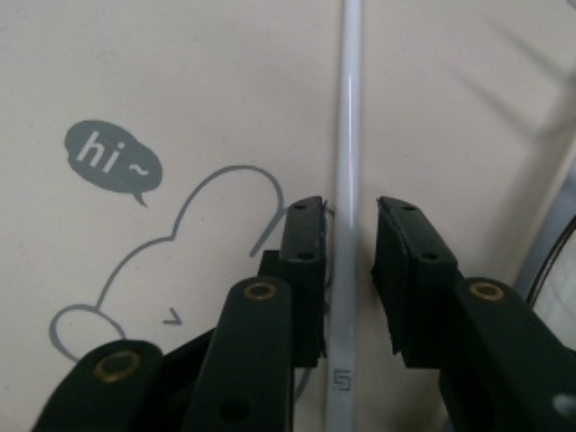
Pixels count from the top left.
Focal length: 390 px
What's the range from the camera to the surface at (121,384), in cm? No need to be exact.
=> 5
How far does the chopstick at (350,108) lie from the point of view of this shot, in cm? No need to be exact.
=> 12
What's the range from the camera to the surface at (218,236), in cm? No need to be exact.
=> 11
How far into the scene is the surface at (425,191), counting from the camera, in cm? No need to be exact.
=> 12
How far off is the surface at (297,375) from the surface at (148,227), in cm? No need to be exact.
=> 6
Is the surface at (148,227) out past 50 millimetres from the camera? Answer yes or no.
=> yes
